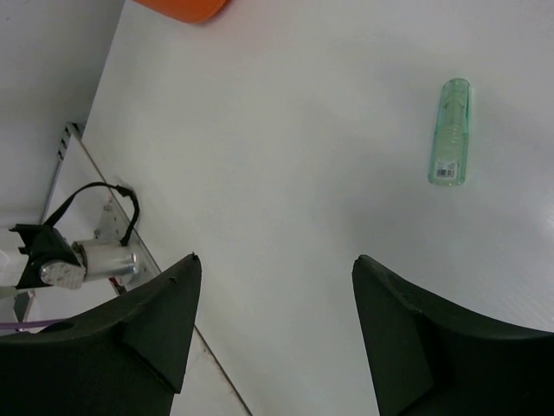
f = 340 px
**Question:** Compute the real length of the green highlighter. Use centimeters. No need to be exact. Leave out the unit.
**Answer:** 9

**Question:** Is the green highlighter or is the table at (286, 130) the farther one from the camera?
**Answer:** table

